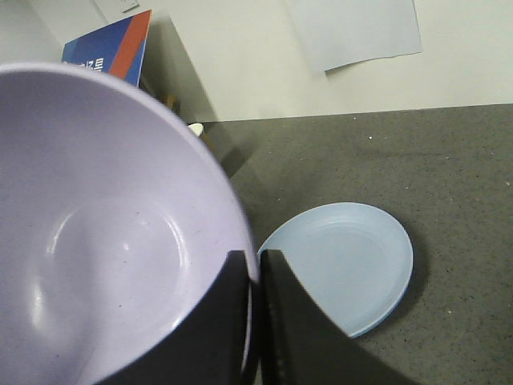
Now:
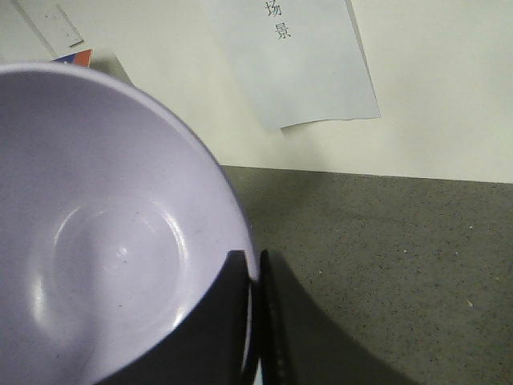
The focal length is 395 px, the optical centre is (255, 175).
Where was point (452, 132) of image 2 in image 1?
[485, 59]
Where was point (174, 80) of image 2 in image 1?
[226, 36]
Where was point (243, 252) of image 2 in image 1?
on the gripper
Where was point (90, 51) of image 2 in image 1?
[149, 12]
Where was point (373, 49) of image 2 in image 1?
out of view
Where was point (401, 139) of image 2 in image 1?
[439, 71]
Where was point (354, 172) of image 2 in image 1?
[392, 109]
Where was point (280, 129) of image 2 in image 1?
[325, 72]
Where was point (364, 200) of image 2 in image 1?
[404, 128]
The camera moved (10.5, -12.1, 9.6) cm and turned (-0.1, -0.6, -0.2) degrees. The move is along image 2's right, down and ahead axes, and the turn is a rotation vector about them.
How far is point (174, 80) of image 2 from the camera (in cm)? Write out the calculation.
Same point in image 1: (226, 36)
Lens distortion: small
With the camera's turn undone = (226, 36) rotated by (0.1, 0.6, 0.2) degrees = (231, 35)
Parallax in x = 231 − 174 = 57 px
Pixels from centre = 231 − 255 = -24 px
Depth = (focal length × move right − pixels from centre × move ahead) / parallax = (395 × 10.5 − (-24) × 9.6) / 57 = (4147.5 − (-230.4)) / 57 = 4377.9 / 57 = 76.8 cm
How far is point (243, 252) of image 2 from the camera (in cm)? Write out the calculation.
Same point in image 1: it moves with the camera, so can't triangulate
Depth by eye ≈ 11.3 cm
